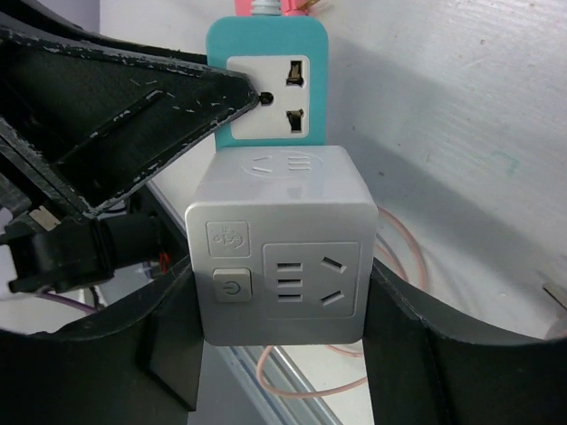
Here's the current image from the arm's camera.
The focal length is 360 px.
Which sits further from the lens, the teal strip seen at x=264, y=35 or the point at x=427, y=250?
That's the point at x=427, y=250.
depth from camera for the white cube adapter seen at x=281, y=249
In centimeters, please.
Roughly 10.7 cm from the viewpoint.
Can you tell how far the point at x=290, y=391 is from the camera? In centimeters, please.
Somewhere near 31.2 cm.
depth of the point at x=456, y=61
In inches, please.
Looks like 6.6 in.
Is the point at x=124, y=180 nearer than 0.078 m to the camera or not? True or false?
False.
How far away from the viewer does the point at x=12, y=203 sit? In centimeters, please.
Depth: 13.1 cm.
